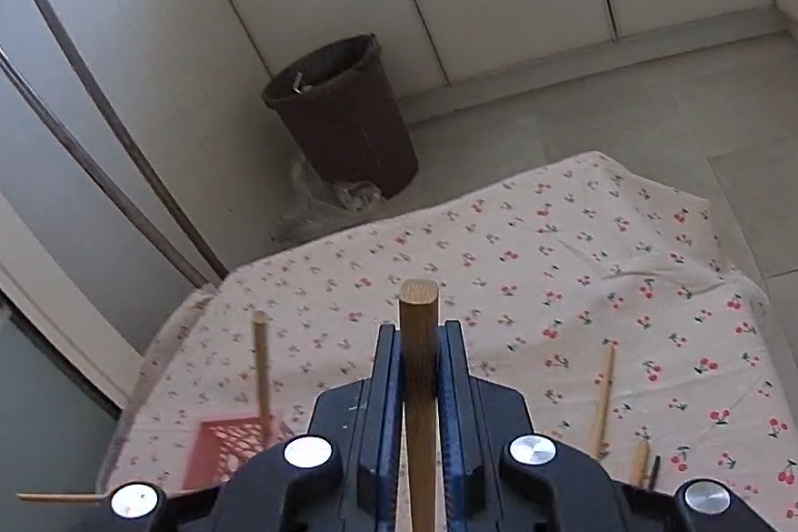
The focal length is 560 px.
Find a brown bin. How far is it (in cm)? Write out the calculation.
Location: (336, 104)
Edge pixels: (296, 141), (398, 107)
Apparent span = √((398 - 296)² + (141 - 107)²) = 108 px
True span ≈ 21.5 cm
Distance from the camera = focal length × true span / apparent span = 560 × 21.5 / 108 = 111.5 cm
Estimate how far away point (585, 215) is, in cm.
51.6
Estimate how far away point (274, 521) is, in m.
0.060
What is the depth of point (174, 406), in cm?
53.1
